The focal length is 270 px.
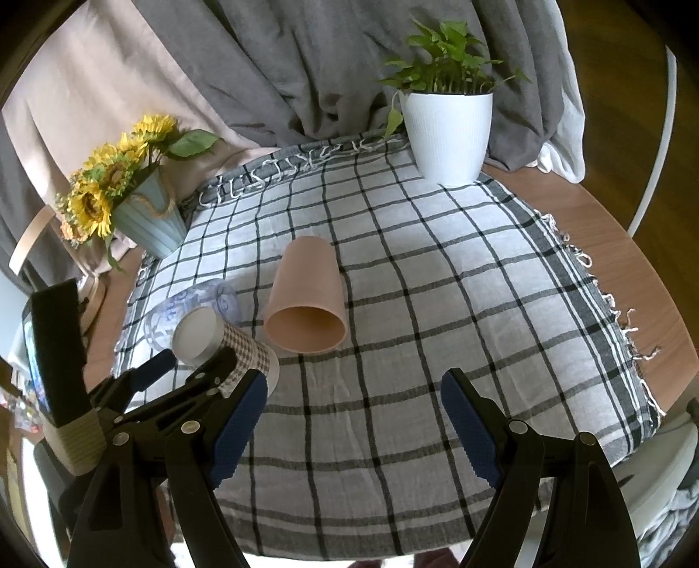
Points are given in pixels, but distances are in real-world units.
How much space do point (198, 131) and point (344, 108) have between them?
279mm

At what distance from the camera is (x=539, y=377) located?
0.640ft

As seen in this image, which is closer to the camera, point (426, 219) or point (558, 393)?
point (558, 393)

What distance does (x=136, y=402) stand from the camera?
263 mm

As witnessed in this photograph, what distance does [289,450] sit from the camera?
20.8cm

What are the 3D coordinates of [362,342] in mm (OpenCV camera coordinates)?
(9, 41, 258)

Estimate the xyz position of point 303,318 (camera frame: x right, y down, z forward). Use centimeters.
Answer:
(-5.0, 1.9, 27.1)

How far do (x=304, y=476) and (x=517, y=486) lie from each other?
0.649ft

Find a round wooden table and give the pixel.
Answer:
(629,245)

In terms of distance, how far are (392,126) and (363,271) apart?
205 mm

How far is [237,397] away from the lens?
86 mm

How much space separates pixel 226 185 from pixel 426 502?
2.036ft

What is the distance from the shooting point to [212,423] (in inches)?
2.81

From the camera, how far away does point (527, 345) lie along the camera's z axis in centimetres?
21.6

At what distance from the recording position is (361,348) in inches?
10.01

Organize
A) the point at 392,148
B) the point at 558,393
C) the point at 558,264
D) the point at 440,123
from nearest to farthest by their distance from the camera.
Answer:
the point at 558,393
the point at 558,264
the point at 440,123
the point at 392,148

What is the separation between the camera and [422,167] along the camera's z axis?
39.2 centimetres

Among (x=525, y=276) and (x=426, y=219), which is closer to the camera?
(x=525, y=276)

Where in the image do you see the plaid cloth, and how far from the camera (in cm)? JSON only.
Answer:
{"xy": [459, 284], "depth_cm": 27.2}
